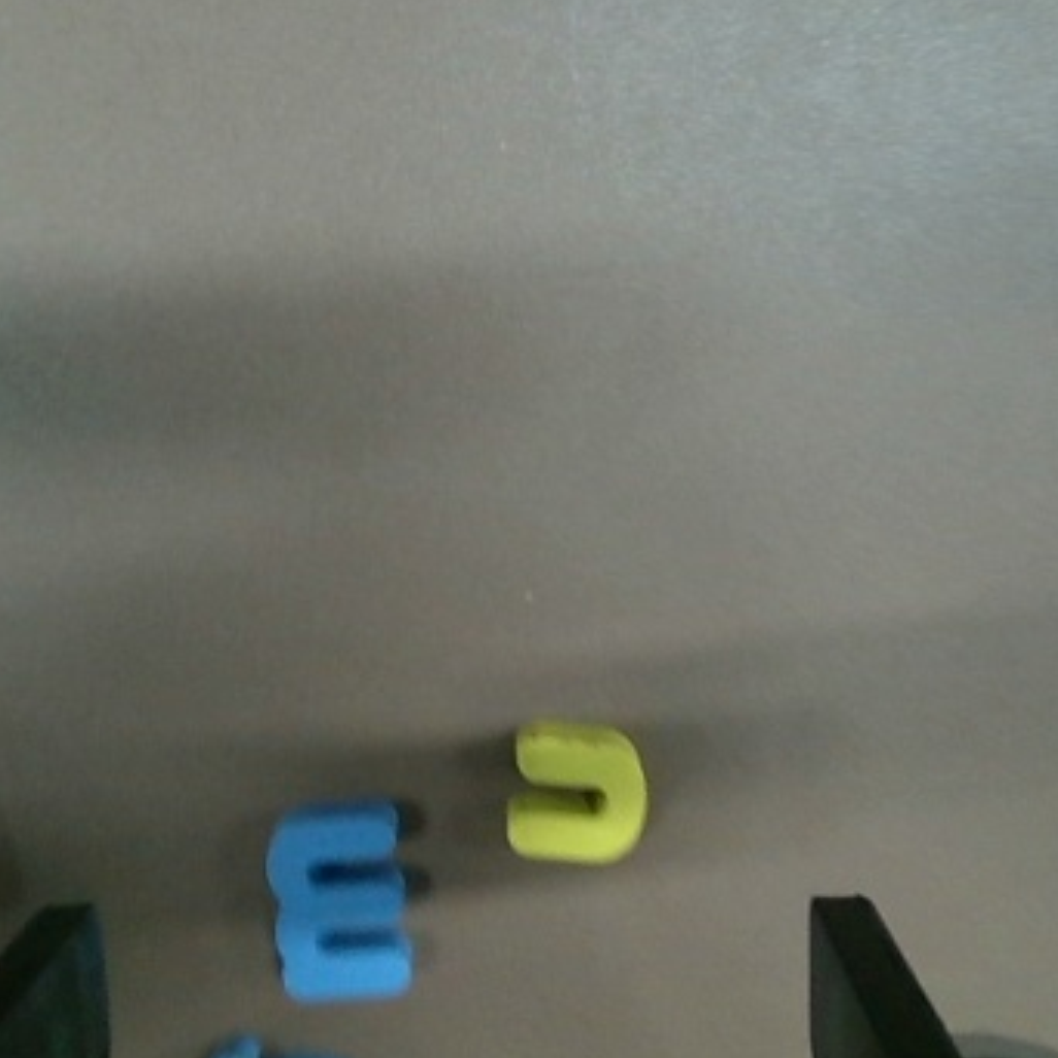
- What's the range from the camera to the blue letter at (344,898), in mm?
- 218 mm.
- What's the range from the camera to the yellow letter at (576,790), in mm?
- 225 mm.
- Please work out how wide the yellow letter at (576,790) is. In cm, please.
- Best guess: 2.4 cm.
